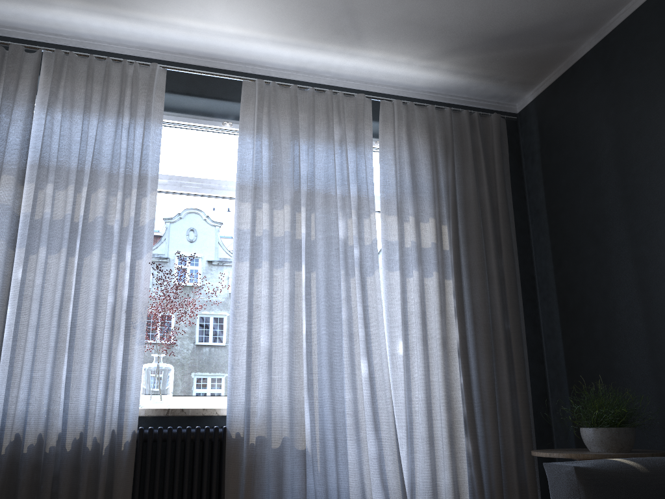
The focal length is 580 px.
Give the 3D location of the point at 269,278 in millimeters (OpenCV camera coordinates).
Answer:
(-350, 110, 3217)

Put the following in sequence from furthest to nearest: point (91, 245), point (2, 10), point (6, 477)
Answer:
point (2, 10) > point (91, 245) > point (6, 477)

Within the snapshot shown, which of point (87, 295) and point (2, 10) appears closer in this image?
point (87, 295)

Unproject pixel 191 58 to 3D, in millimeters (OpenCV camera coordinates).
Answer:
(-893, -1267, 3639)

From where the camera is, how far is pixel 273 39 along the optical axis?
3.51 m

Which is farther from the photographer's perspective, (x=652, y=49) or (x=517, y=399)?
(x=517, y=399)

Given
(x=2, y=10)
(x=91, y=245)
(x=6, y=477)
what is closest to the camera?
(x=6, y=477)

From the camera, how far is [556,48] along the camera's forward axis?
3620 mm

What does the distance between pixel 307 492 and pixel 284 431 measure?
1.07 feet

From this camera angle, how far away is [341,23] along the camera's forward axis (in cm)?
337

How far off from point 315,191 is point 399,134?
70cm

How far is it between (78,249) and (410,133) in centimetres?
210

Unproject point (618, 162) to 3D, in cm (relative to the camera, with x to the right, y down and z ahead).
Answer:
(162, -55, 326)

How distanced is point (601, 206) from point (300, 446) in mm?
2191

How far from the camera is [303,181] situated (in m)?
3.45

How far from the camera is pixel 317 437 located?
9.86ft

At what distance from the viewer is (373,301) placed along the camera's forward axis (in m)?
3.30

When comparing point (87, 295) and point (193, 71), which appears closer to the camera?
point (87, 295)

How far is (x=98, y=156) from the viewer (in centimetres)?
311

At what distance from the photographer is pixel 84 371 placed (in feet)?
9.33

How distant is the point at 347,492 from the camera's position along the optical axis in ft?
9.71

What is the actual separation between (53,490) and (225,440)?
2.65 ft

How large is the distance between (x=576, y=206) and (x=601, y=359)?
37.3 inches
